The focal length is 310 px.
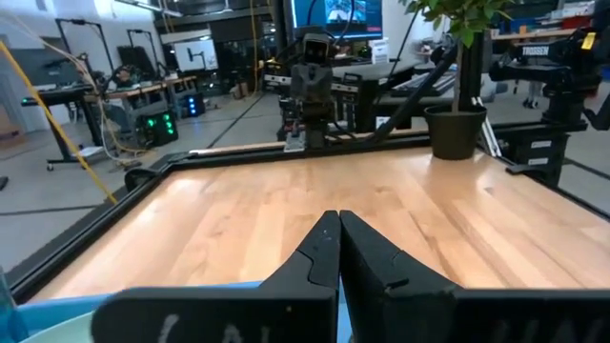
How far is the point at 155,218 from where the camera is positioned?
528 mm

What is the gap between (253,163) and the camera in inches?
29.61

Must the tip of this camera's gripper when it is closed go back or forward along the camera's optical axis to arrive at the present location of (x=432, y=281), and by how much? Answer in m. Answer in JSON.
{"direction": "back", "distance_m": 0.051}

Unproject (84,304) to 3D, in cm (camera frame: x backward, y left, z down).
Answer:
(-30.7, 22.5, 13.1)

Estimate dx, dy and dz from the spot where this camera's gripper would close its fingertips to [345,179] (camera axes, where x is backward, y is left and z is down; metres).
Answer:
(-0.493, -0.064, -0.009)

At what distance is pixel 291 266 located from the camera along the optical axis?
66mm

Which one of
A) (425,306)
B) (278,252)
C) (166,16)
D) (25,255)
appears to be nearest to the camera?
(425,306)

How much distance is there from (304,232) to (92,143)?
4.612m

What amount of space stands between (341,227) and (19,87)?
646.0cm

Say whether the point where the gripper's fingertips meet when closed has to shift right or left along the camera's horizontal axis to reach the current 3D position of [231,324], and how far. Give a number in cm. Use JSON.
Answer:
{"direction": "left", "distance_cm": 1.9}

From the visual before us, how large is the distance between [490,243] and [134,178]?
2.232ft

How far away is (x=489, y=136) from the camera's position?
65.6 cm

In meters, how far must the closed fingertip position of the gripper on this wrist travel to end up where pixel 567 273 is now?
0.337

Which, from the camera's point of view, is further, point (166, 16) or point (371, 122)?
point (166, 16)

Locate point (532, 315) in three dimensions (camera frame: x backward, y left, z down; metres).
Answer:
(-0.035, -0.026, 0.016)

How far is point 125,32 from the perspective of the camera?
485.2 cm

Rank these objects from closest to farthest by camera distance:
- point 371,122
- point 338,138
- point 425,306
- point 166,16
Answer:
point 425,306 < point 338,138 < point 371,122 < point 166,16

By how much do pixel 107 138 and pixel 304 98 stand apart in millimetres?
4359

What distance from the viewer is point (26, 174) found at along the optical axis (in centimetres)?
373.7

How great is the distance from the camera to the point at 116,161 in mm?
3845

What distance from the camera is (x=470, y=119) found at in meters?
0.596

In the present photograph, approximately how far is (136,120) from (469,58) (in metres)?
4.441

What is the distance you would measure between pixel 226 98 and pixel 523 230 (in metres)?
6.068

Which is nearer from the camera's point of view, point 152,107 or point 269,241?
point 269,241

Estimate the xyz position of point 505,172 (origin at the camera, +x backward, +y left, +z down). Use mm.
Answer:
(-554, -358, -2)

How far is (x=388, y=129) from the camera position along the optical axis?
744 mm

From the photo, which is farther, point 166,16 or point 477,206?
point 166,16
